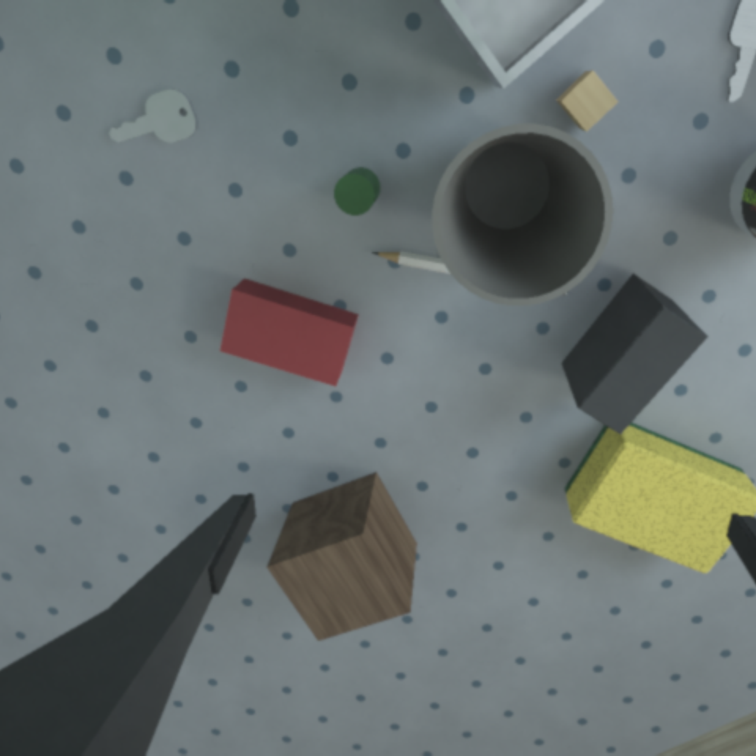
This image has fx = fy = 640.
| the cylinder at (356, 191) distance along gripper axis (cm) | 20.0 |
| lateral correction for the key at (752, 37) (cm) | right by 12.5 |
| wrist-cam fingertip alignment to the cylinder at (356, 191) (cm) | left by 5.5, up by 3.9 |
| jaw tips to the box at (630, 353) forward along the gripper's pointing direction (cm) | 16.9 |
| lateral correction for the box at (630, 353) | right |
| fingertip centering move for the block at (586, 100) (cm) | right by 5.1, up by 7.9 |
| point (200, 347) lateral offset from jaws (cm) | left by 15.4 |
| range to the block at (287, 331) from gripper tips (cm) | 23.0 |
